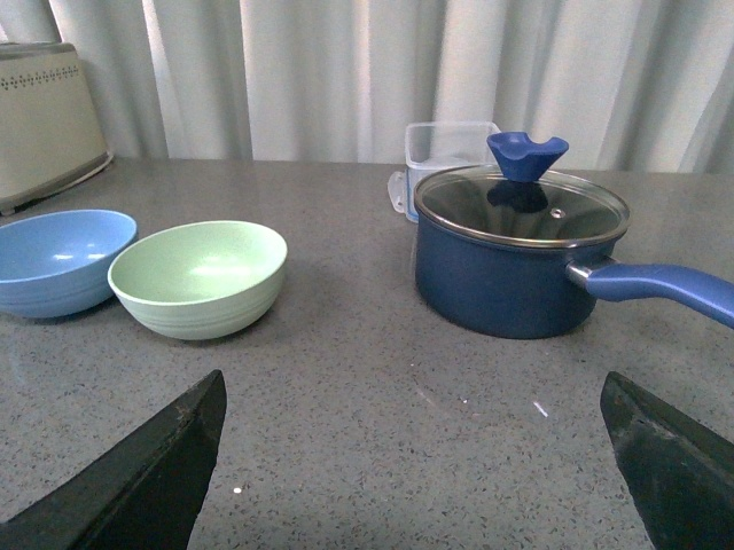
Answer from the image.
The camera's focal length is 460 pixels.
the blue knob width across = 4.9 cm
